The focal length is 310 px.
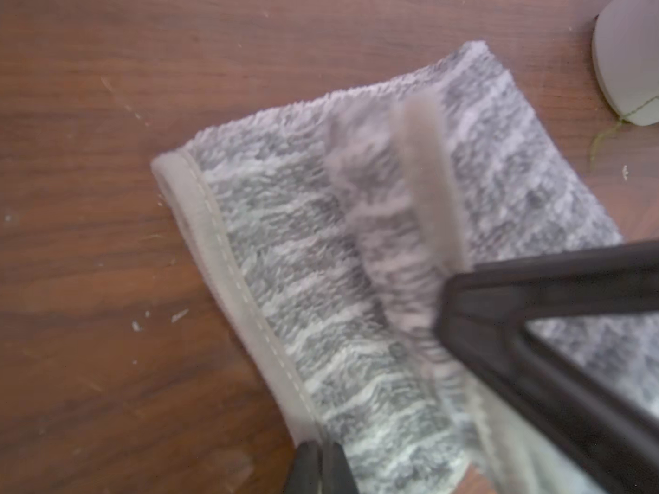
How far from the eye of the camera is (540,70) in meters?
0.197

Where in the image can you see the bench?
[16, 209]

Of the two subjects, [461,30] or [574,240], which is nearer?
[574,240]

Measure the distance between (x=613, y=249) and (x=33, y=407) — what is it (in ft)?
0.410

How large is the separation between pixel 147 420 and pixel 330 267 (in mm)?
65

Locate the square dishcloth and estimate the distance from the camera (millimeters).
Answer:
(352, 306), 99 millimeters

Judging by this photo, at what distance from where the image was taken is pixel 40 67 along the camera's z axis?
0.282 feet

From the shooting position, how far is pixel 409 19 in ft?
0.509

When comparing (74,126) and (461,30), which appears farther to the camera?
(461,30)

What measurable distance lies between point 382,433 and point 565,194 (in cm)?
9.1

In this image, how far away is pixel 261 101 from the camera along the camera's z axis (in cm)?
11.5

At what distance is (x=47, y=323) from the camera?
76 millimetres

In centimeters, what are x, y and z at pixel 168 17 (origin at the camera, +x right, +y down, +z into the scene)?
(-5.5, -7.3, 10.6)

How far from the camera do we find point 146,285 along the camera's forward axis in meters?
0.088

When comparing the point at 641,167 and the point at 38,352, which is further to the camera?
the point at 641,167

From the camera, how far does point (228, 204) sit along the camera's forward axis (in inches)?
3.51

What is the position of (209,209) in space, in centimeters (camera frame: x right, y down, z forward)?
(-3.4, -1.0, 8.7)

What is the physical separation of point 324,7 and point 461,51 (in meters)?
0.063

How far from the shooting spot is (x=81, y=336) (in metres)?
0.079
